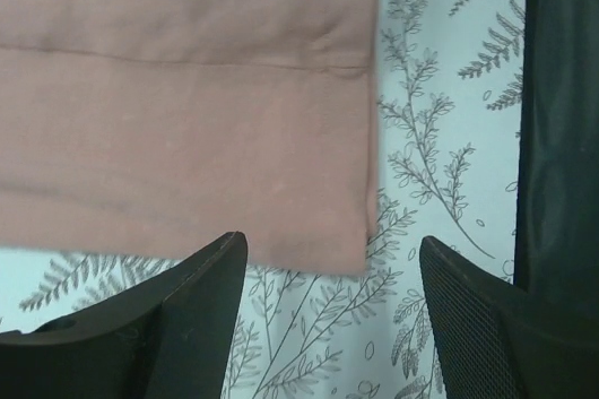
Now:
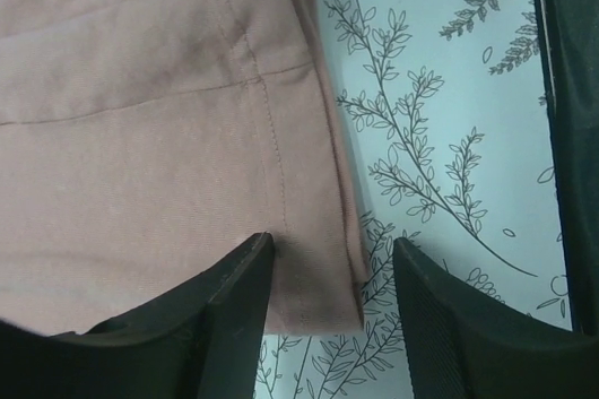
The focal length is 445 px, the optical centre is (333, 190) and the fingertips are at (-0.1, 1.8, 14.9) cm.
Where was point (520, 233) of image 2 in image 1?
[488, 224]
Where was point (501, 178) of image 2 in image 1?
[481, 182]
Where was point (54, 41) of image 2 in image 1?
out of view
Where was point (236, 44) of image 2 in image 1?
[318, 39]
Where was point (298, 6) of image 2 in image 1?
[372, 26]
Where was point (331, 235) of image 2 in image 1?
[355, 195]
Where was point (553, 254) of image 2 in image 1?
[507, 244]
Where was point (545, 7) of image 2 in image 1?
[529, 74]
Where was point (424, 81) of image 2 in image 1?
[441, 103]
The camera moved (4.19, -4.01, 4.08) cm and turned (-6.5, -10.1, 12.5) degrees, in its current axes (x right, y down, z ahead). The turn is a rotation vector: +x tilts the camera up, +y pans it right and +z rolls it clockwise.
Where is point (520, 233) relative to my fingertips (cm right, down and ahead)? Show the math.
In image 1: (488, 224)
Lens distortion: small
Corrected for the turn = (488, 224) rotated by (6.5, 10.1, -12.5) degrees = (581, 128)
Shift in y = 128 - 233 = -105 px
Pixels from centre = 128 - 190 = -62 px
Depth = (focal length * move down - pixels from centre * move ahead) / shift = (445 * (-4.01) - (-62) * 4.08) / (-105) = (-1784.45 - (-252.96)) / (-105) = -1531.49 / (-105) = 14.6 cm
Right of the camera = (x - centre x) * depth / focal length = (520 - 333) * 14.6 / 445 = 6.1 cm
Down from the camera = (y - centre y) * depth / focal length = (233 - 190) * 14.6 / 445 = 1.4 cm
Offset = (right, down, depth) - fingertips = (6.1, 1.4, 14.6) - (-0.1, 1.8, 14.9) = (6.2, -0.4, -0.3) cm
Between the fingers? no
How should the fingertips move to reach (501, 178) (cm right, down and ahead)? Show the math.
In image 1: (481, 182)
Lens distortion: small
Corrected for the turn = (481, 182) rotated by (6.5, 10.1, -12.5) degrees = (565, 85)
Shift in y = 85 - 178 = -93 px
Pixels from centre = 85 - 190 = -105 px
Depth = (focal length * move down - pixels from centre * move ahead) / shift = (445 * (-4.01) - (-105) * 4.08) / (-93) = (-1784.45 - (-428.4)) / (-93) = -1356.05 / (-93) = 14.6 cm
Right of the camera = (x - centre x) * depth / focal length = (501 - 333) * 14.6 / 445 = 5.5 cm
Down from the camera = (y - centre y) * depth / focal length = (178 - 190) * 14.6 / 445 = -0.4 cm
Offset = (right, down, depth) - fingertips = (5.5, -0.4, 14.6) - (-0.1, 1.8, 14.9) = (5.6, -2.2, -0.3) cm
Between the fingers? no
